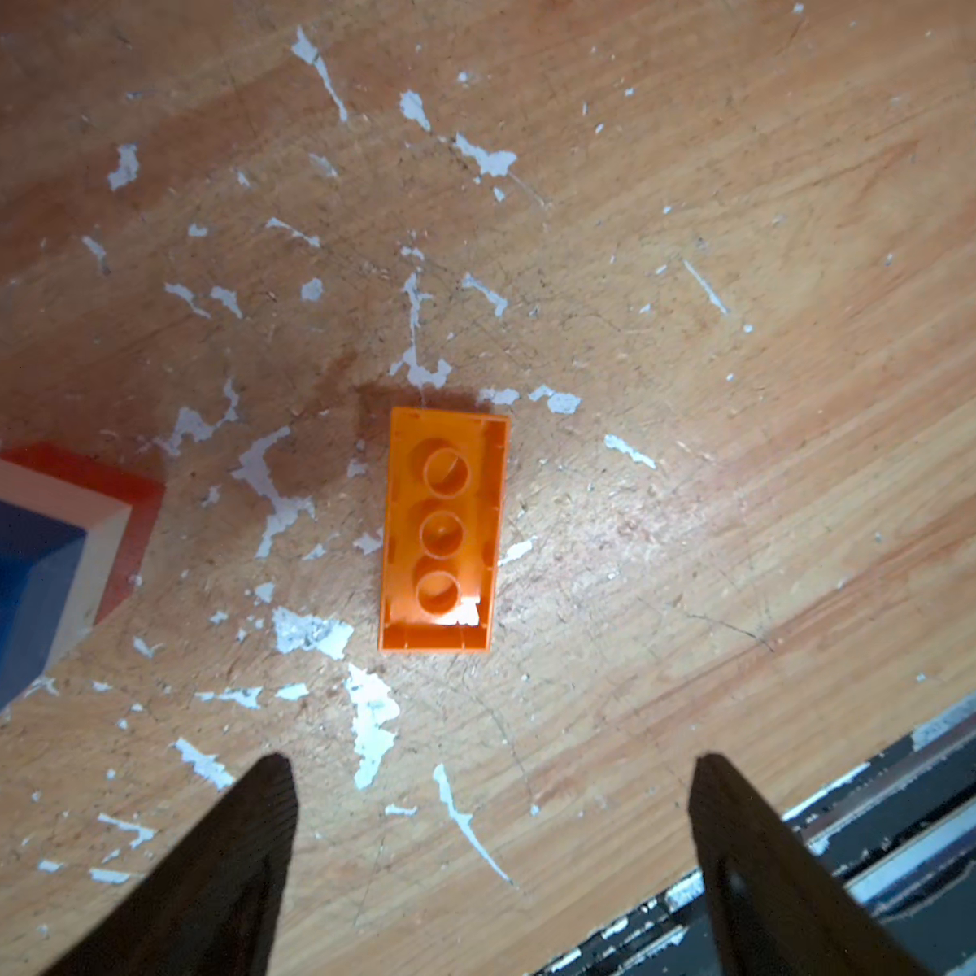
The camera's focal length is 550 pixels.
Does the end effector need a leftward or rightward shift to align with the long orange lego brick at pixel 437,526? Left
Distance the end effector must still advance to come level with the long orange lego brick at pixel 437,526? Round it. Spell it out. Seven centimetres
